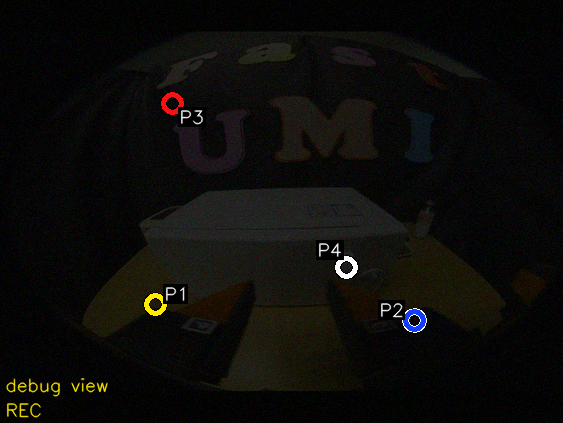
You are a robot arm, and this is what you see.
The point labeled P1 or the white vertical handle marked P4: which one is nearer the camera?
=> white vertical handle marked P4
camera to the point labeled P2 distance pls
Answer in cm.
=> 5.9
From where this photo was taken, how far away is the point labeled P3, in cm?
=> 53.3
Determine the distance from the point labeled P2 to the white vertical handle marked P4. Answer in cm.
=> 17.5
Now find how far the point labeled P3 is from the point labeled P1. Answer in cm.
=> 78.1
